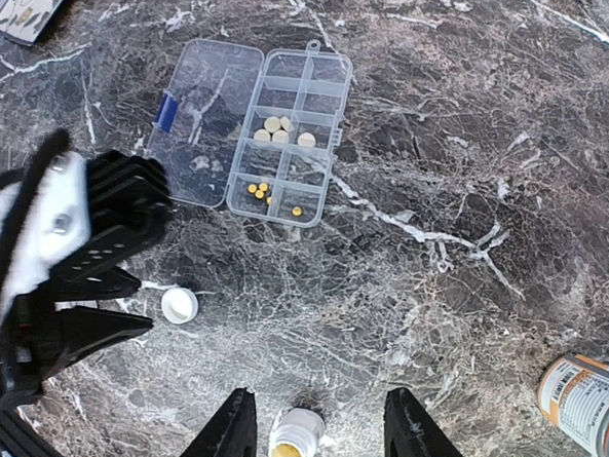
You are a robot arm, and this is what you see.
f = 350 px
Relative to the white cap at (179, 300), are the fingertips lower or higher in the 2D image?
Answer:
lower
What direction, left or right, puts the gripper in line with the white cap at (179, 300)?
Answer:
left
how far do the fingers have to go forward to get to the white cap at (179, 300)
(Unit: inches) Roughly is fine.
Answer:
5 inches
